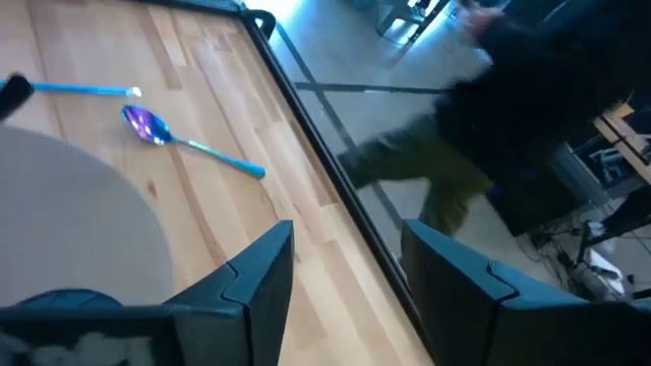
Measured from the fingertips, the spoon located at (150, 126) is 40.4cm away.
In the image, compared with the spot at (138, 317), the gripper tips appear higher.
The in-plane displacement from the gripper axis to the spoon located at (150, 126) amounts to 23.6cm left and 2.9cm down.
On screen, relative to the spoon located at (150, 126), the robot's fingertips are lower.
